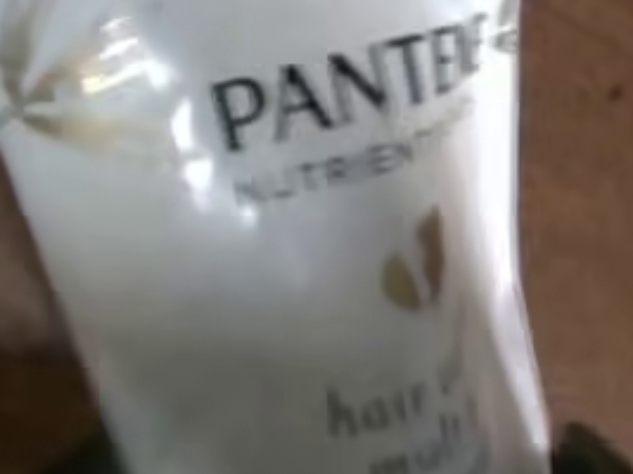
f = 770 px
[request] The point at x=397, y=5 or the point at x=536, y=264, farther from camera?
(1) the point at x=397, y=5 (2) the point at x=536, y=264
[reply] 2
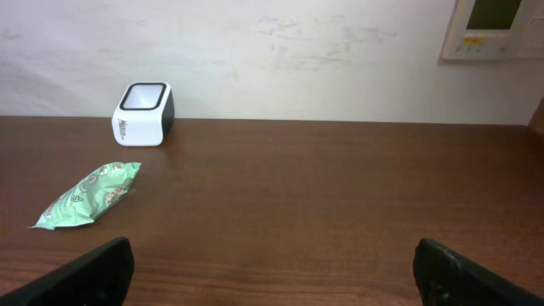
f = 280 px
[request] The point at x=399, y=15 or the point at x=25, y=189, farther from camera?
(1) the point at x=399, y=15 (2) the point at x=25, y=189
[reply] 1
